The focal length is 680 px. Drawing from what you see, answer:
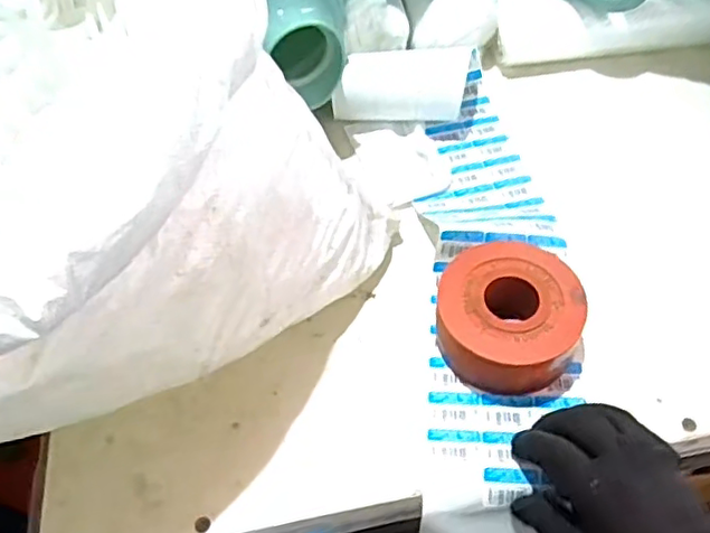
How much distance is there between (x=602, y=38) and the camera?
2.113 feet

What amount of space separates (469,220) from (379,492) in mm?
218

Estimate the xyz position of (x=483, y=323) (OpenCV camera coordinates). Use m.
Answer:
(0.085, 0.037, 0.441)

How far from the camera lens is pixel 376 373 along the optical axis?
1.551ft

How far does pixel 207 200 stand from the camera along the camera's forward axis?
36.3 cm

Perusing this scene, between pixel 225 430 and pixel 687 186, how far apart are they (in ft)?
1.39

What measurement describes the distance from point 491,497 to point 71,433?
0.28 meters

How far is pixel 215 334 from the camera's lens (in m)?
0.40

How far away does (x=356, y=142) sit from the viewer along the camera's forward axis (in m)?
0.61

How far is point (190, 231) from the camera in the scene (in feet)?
1.17

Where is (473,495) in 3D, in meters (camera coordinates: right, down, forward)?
(0.074, 0.142, 0.419)

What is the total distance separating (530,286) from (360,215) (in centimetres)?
13.4

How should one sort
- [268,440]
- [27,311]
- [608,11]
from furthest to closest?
[608,11] → [268,440] → [27,311]

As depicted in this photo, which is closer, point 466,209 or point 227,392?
point 227,392

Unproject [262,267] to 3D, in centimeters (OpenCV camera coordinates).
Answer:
(-5.5, 0.0, 40.7)

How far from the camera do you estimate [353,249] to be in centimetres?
48.4

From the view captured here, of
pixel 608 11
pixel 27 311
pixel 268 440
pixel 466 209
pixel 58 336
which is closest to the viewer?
pixel 27 311

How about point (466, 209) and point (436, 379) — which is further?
point (466, 209)

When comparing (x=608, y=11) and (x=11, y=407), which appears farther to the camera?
(x=608, y=11)

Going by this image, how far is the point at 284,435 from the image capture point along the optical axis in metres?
0.45

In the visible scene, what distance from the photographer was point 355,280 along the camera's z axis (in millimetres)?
488

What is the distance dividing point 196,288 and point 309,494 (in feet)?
0.52

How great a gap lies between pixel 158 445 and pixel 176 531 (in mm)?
57
